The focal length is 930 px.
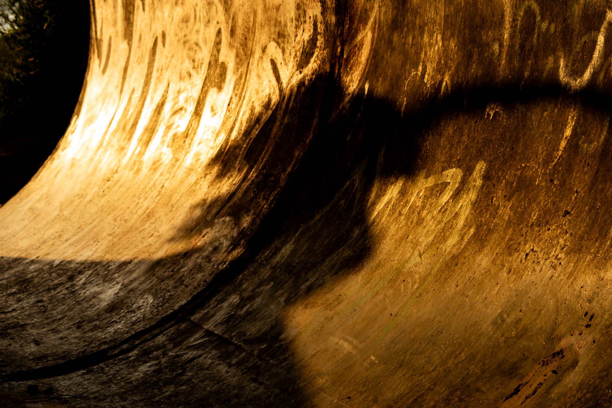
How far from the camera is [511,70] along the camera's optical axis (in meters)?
4.09

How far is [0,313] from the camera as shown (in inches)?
214

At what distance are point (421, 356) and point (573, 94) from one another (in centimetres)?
120

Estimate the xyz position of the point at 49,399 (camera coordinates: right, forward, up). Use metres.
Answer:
(-1.16, 4.22, -0.88)

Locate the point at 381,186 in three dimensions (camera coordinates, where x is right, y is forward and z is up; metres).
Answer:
(0.36, 4.57, 0.09)

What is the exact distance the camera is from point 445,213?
4.15 m

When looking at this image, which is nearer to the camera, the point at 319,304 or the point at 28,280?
the point at 319,304

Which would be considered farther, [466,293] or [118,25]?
[118,25]

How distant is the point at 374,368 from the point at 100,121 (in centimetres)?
458

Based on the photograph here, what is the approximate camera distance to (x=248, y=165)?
5537 mm

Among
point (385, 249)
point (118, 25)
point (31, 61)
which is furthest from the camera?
point (31, 61)

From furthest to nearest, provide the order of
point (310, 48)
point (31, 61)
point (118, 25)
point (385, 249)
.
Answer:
1. point (31, 61)
2. point (118, 25)
3. point (310, 48)
4. point (385, 249)

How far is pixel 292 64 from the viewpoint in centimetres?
562

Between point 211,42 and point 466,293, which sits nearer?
point 466,293

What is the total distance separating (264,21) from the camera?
5.90 meters

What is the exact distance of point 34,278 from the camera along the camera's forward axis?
5821 mm

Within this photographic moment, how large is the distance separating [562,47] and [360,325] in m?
1.43

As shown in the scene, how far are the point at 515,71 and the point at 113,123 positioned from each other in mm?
4127

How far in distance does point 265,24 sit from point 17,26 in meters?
5.73

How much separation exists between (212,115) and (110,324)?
181cm

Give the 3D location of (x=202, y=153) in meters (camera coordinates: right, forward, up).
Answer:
(-0.68, 6.05, 0.33)

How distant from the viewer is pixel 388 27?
16.1 feet

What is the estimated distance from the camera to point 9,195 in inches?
384
